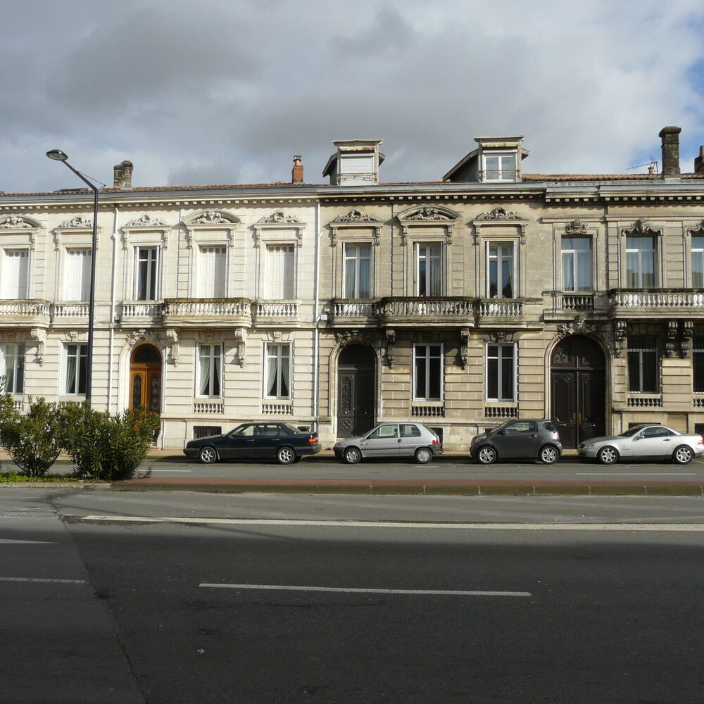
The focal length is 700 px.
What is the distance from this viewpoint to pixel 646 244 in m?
27.2

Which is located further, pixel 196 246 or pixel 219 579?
pixel 196 246

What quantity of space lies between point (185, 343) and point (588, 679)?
2529 centimetres

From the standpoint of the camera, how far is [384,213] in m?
28.0

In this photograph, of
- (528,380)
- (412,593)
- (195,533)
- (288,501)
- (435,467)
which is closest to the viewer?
(412,593)

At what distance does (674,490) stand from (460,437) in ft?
43.8

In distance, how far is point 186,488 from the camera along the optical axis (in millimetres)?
14773

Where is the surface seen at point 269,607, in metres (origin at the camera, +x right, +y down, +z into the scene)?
(-0.74, 2.30, 6.32)

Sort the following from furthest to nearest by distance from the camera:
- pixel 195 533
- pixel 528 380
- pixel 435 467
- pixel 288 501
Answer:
pixel 528 380 → pixel 435 467 → pixel 288 501 → pixel 195 533

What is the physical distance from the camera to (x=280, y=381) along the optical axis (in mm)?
28234

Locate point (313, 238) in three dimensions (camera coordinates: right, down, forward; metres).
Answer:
(-1.55, -4.59, 28.28)

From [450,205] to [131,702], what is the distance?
2527 cm

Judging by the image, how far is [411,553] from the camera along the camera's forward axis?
27.7ft

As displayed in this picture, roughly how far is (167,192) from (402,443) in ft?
47.8

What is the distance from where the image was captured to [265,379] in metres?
28.2

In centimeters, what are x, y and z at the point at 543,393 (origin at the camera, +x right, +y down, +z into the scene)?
(740, 162, 2700)

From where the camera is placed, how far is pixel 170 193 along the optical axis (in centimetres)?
2880

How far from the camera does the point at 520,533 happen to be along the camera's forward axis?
9742 mm

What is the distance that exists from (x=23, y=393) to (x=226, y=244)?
10624 millimetres

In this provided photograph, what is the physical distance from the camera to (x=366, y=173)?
93.9 feet

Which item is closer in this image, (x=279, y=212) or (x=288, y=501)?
(x=288, y=501)

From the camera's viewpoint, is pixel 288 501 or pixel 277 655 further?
pixel 288 501

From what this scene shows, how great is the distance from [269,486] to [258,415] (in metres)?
13.5
